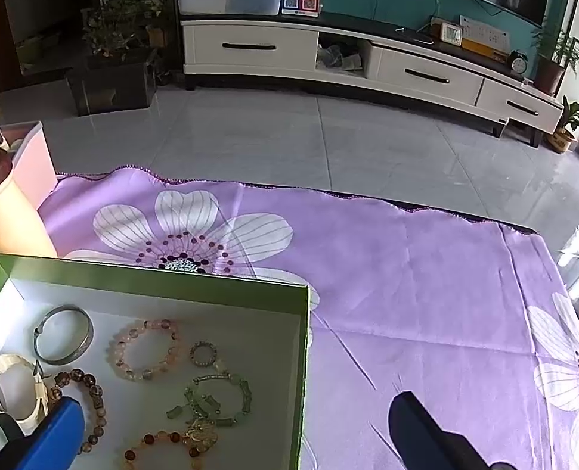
the depth at the purple flowered cloth at (423, 311)?
Answer:
around 13 inches
Ranking point (477, 149) and point (76, 267) by distance from the camera, which comes out farther?
Answer:
point (477, 149)
How far is point (163, 383) from where the picture was taken?
Answer:
around 10 inches
Which one's nearer, point (355, 201) or point (65, 363)?
Answer:
point (65, 363)
